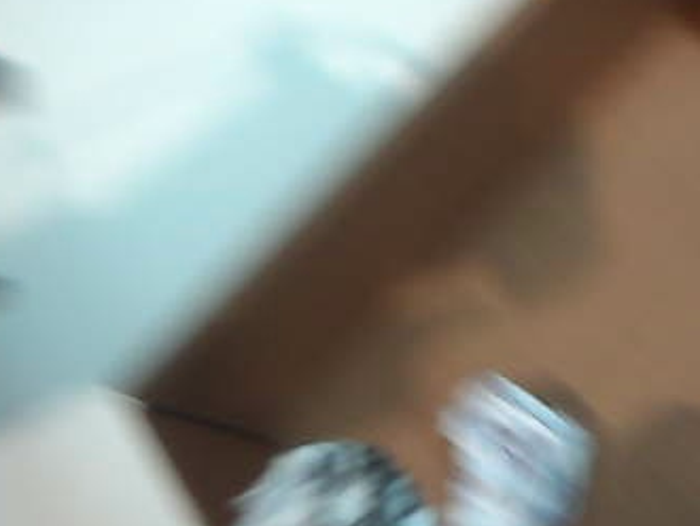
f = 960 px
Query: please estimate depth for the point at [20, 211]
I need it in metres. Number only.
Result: 0.391
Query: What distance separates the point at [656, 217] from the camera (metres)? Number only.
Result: 0.253
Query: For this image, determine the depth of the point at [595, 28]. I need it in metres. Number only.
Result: 0.262
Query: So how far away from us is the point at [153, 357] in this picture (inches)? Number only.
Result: 9.7
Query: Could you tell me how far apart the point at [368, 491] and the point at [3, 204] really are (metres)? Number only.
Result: 0.314
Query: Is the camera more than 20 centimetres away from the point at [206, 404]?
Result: Yes.
